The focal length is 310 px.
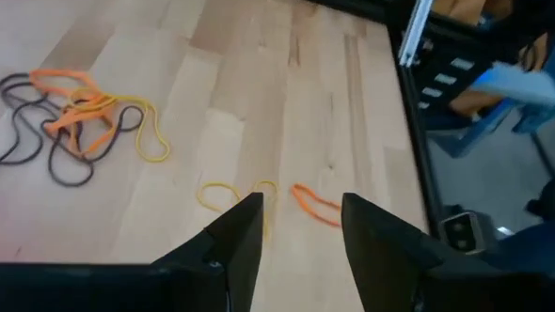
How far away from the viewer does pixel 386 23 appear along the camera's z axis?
0.597 meters

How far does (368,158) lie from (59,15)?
1.424ft

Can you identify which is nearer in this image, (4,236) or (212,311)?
(212,311)

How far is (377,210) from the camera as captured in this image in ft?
0.298

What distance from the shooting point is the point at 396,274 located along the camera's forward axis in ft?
0.219

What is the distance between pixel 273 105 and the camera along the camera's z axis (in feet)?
1.304

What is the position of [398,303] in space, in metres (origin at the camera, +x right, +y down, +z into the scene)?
(0.026, 0.032, 0.066)

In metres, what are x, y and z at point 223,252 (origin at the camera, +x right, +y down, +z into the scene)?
(-0.012, 0.021, 0.065)

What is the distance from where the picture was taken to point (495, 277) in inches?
1.63

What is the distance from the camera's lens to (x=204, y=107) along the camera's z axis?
1.197 feet

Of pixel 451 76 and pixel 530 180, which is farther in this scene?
pixel 530 180

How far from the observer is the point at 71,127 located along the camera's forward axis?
11.87 inches

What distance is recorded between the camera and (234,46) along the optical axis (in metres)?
0.440

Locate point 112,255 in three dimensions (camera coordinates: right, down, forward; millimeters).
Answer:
(-141, 84, 254)

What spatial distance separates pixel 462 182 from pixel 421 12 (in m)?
1.206

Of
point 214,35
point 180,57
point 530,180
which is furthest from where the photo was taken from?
point 530,180

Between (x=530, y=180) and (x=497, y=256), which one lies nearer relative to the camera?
(x=497, y=256)

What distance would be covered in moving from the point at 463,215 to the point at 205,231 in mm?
334

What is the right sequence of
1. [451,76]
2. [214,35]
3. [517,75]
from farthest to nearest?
1. [517,75]
2. [451,76]
3. [214,35]

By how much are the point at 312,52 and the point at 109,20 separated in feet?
0.959

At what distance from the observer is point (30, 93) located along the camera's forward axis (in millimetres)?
312

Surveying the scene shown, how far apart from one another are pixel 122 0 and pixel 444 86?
2.139ft

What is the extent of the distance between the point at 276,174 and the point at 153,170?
0.129m
